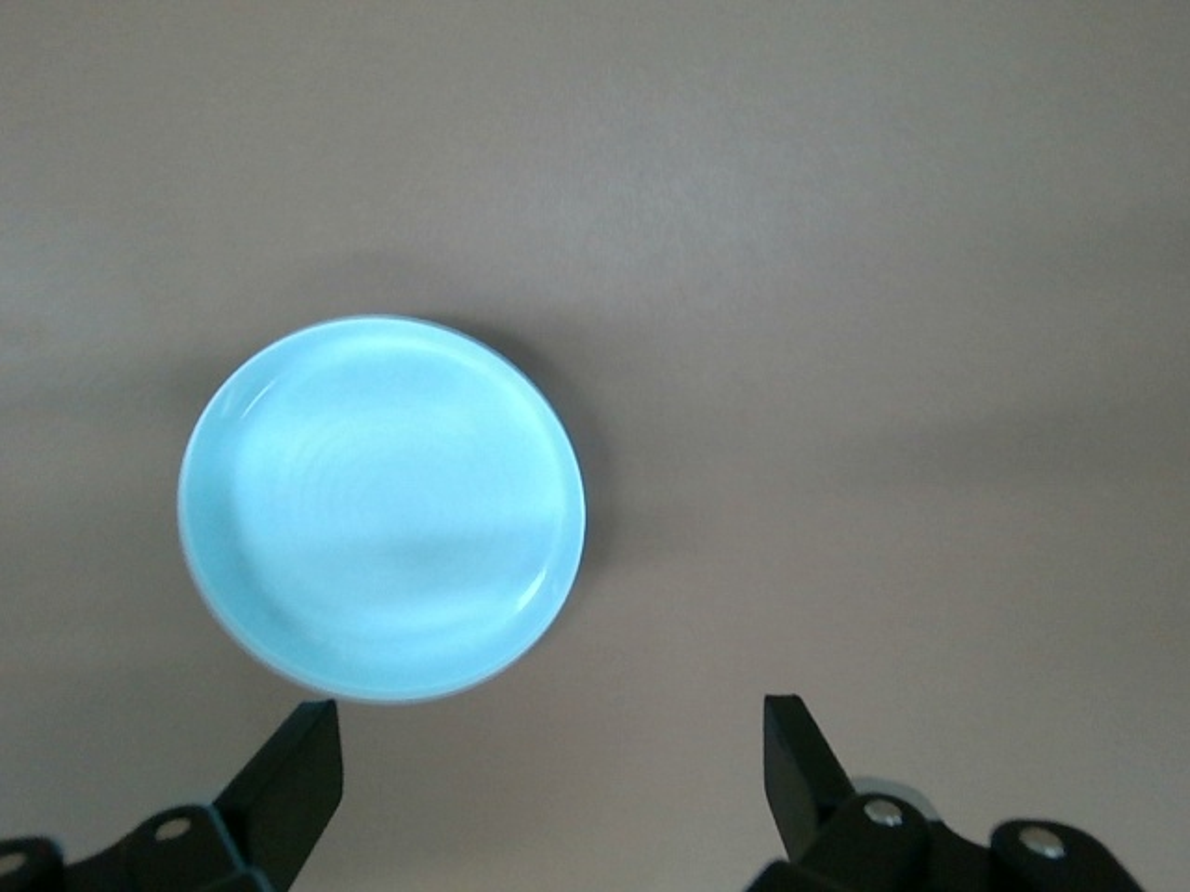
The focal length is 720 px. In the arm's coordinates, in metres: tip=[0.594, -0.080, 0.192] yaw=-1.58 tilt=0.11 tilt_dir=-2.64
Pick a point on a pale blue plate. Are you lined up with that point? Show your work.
Pale blue plate: pixel (382, 519)
Spot straight below the gripper: (552, 488)
Gap right in the image ≈ -0.084 m
Gap up in the image ≈ -0.015 m
Image right, in the arm's axes = (cos(yaw), sin(yaw)) = (cos(-1.58), sin(-1.58)) = (-0.009, -1.000)
Image up, in the arm's axes = (-sin(yaw), cos(yaw)) = (1.000, -0.009)
Move = gap right * image right + gap up * image up = -0.084 * (-0.009, -1.000) + (-0.015) * (1.000, -0.009) = (-0.014, 0.084) m
Goal = tip + move = (0.594, -0.080) + (-0.014, 0.084) = (0.580, 0.004) m
Length of the move = sqrt((-0.014)^2 + 0.084^2) = 0.085 m
Lined up (within 0.02 m)? 0.085 >= 0.02, so no
